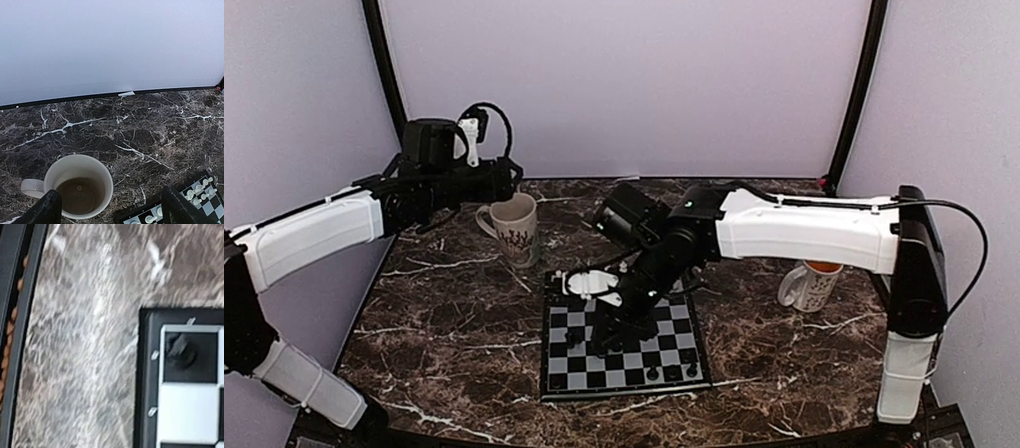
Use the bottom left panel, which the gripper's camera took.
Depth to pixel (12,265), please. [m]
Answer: approximately 0.265 metres
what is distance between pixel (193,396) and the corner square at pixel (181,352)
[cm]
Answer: approximately 2.5 centimetres
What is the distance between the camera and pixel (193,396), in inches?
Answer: approximately 7.8 inches
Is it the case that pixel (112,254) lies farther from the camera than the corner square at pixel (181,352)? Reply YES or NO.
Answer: YES
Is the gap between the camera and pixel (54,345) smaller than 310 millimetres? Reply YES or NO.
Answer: YES
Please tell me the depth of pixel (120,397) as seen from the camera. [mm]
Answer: approximately 225 millimetres
